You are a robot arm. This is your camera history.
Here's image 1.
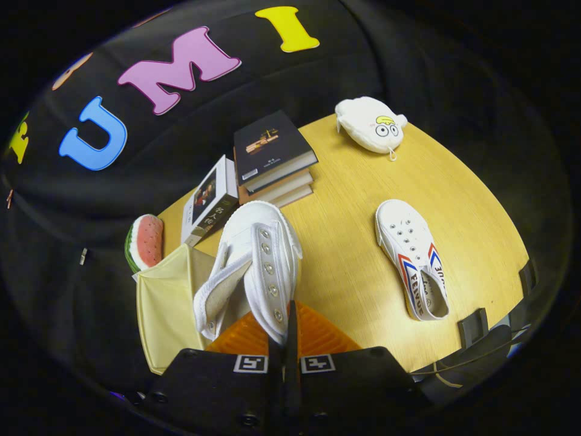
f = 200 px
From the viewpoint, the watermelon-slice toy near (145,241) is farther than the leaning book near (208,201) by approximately 0.084 m.
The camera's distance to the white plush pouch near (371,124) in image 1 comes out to 0.383 m.
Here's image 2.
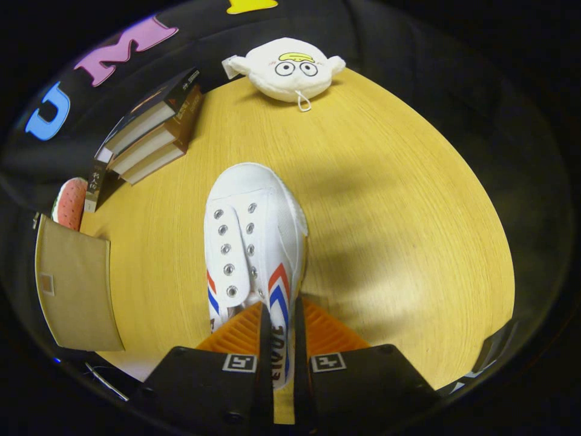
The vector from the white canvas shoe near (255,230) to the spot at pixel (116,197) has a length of 0.474 m.
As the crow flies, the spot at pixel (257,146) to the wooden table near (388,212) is 0.194 m.
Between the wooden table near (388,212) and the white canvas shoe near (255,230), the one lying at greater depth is the wooden table.
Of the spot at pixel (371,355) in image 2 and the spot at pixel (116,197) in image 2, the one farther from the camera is the spot at pixel (116,197) in image 2.
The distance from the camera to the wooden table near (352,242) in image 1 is 0.369 m.
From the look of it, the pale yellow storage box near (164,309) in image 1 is 0.330 m from the camera.
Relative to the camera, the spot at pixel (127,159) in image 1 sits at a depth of 0.578 m.
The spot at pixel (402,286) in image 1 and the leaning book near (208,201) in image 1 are 0.471 m apart.
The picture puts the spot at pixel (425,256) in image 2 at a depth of 0.142 m.
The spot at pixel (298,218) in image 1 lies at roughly 0.456 m from the camera.
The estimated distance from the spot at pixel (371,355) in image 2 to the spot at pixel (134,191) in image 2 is 0.476 m.
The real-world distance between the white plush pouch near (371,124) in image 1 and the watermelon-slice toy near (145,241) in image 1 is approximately 0.778 m.
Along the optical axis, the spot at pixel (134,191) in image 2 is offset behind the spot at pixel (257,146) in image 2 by 0.071 m.
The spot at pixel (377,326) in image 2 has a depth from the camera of 0.130 m.
